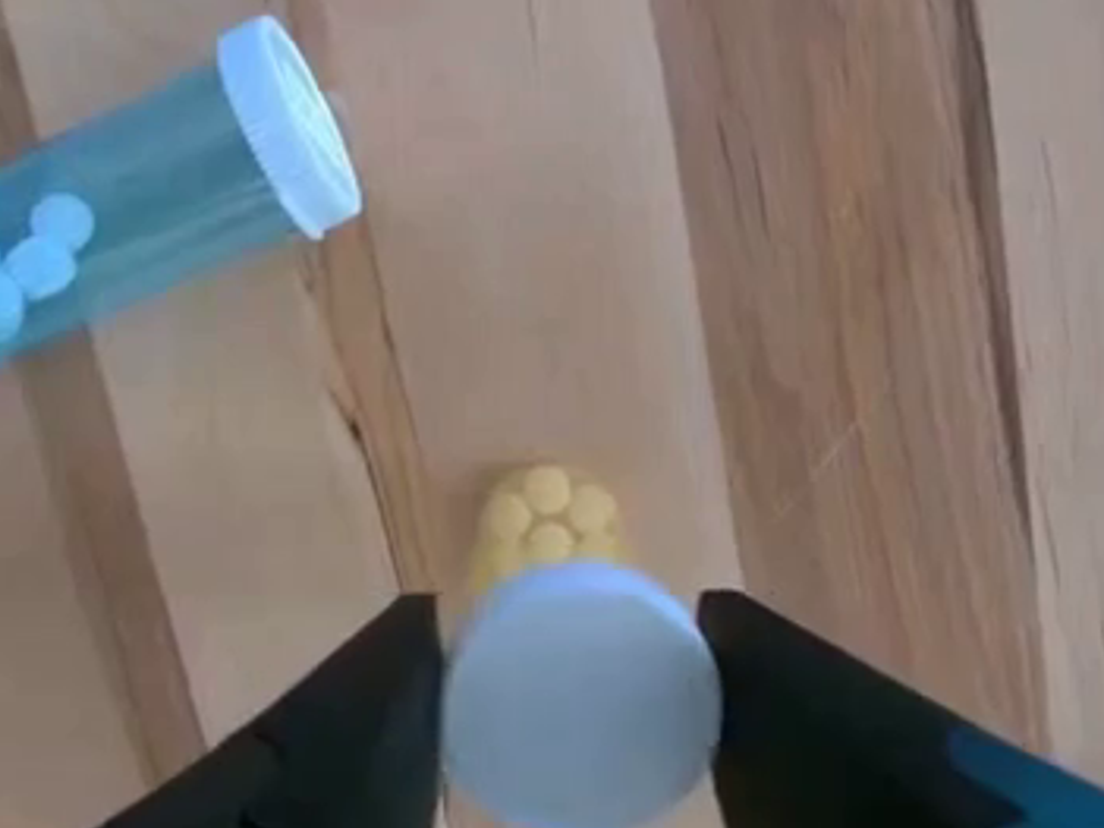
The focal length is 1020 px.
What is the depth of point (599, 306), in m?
0.146
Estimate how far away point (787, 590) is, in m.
0.154
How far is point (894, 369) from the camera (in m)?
0.147
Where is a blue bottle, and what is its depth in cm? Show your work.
Pixel: (92, 206)
Endpoints: (57, 135), (144, 296)
Apparent span = √((144 - 57)² + (296 - 135)²) = 183 px
True span ≈ 2.4 cm
Distance = focal length × true span / apparent span = 1020 × 2.4 / 183 = 13.4 cm
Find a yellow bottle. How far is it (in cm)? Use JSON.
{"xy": [545, 533], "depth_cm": 14.8}
